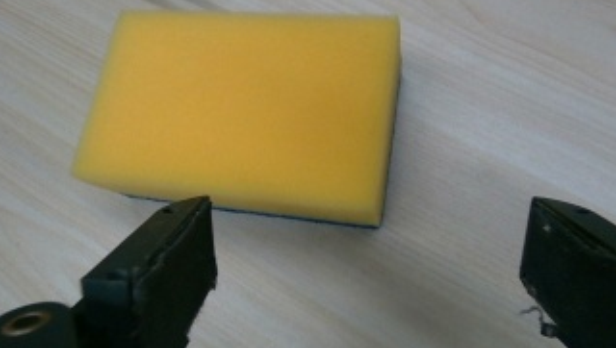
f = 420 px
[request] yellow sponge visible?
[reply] yes
